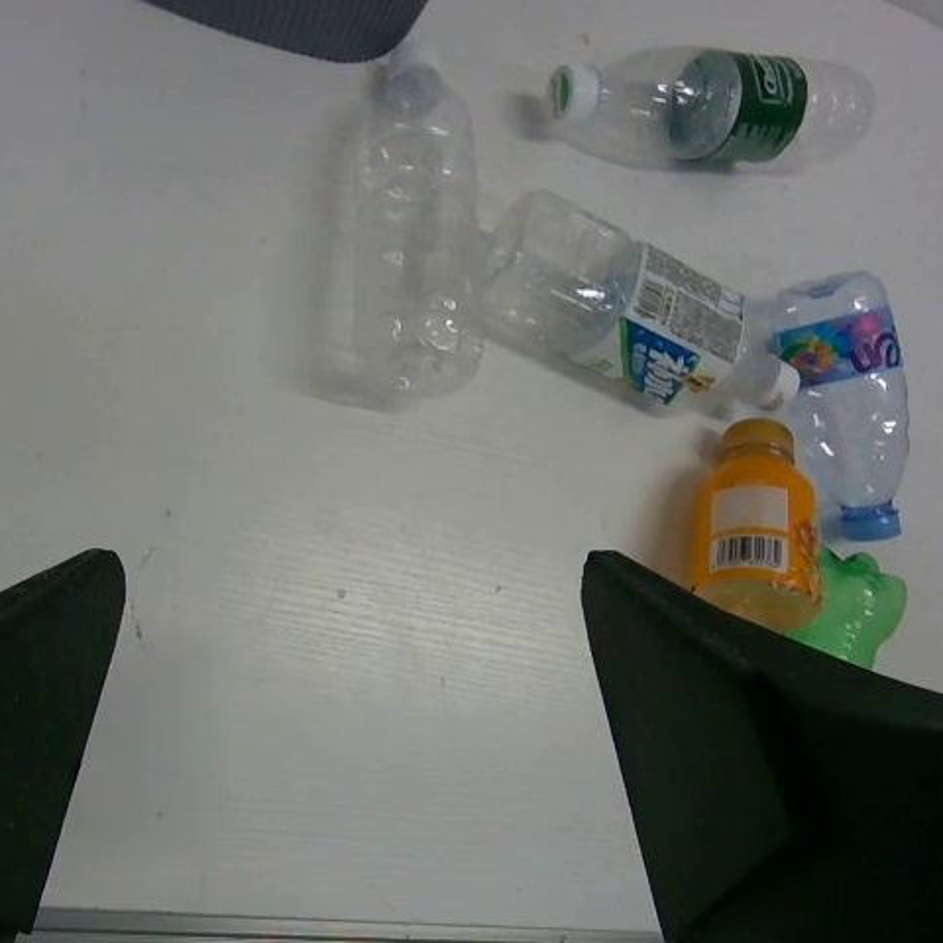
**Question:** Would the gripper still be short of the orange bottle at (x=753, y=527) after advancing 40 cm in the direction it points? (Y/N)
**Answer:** N

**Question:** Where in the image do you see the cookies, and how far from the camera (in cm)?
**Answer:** no cookies visible

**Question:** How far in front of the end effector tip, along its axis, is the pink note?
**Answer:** pink note not visible

